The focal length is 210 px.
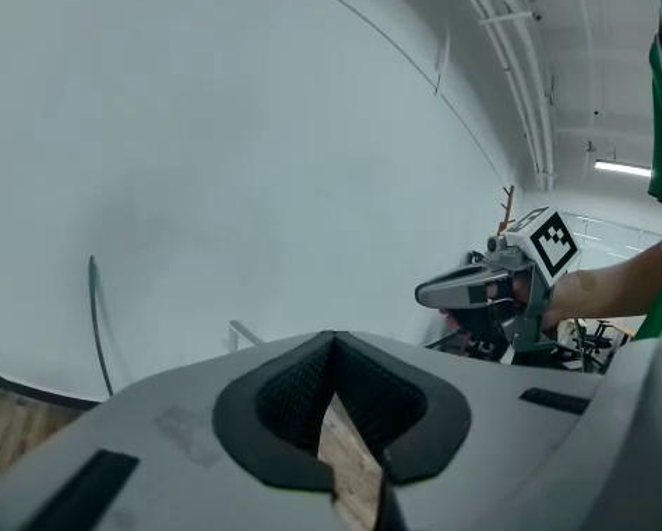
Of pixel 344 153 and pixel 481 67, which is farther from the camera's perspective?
pixel 481 67

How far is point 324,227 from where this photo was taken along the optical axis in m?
0.908

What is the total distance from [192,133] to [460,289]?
788 millimetres

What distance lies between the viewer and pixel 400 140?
0.988 metres

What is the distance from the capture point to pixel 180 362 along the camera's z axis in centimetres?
73.9

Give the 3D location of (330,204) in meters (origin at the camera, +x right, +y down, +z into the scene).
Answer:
(-0.003, -0.263, 0.885)

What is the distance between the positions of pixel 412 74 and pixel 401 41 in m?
0.210

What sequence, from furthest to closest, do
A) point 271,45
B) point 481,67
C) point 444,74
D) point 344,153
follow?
point 481,67 → point 444,74 → point 344,153 → point 271,45

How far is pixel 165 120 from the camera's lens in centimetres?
44.9

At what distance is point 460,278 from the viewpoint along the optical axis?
21.9 cm

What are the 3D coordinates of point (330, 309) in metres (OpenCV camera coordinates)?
(-0.003, 0.226, 1.085)

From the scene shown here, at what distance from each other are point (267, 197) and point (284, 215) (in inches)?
3.86

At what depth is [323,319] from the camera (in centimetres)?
108.1

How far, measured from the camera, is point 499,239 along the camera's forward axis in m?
0.228

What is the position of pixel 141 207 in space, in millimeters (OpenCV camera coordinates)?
(-591, -158, 507)

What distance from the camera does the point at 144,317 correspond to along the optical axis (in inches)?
24.11

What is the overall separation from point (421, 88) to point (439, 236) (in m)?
1.047

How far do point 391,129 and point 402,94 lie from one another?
246mm

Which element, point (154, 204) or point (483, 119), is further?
point (483, 119)

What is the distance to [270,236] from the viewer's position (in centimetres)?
78.7

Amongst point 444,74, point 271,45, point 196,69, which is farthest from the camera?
point 444,74

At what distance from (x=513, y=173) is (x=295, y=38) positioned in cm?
348.9

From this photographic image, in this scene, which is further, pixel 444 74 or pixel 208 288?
pixel 444 74
